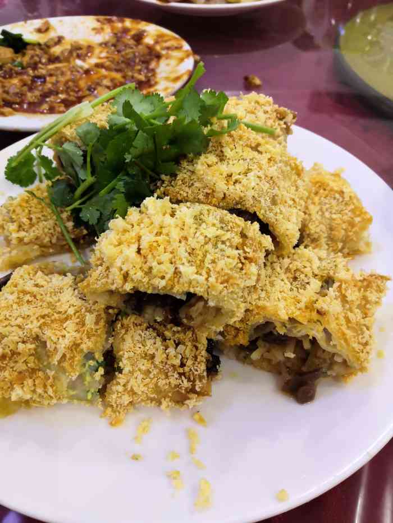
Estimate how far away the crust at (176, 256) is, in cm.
16.0
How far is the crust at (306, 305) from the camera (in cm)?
18.7
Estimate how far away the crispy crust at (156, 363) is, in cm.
17.5
